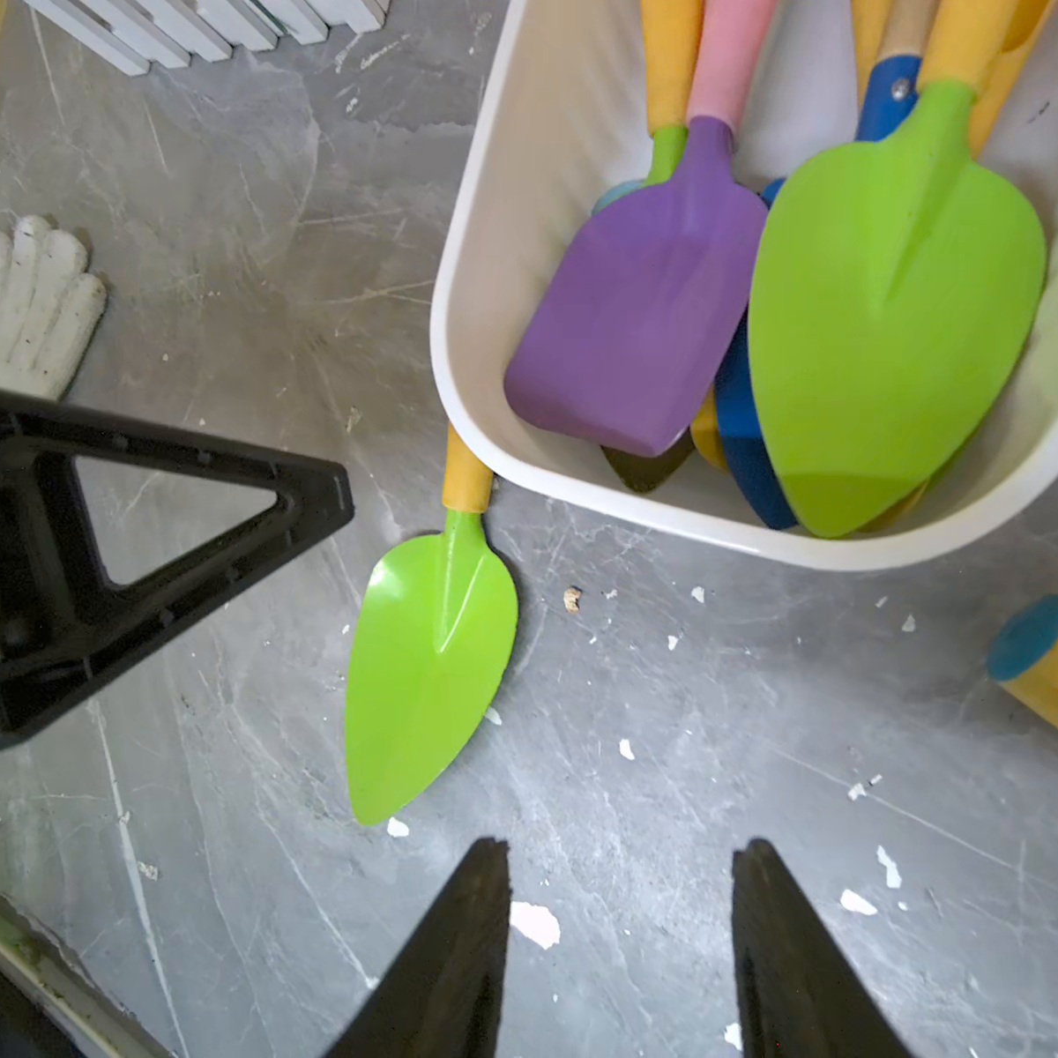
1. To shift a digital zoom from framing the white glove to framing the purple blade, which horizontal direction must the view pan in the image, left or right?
right
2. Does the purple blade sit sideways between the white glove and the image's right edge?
yes
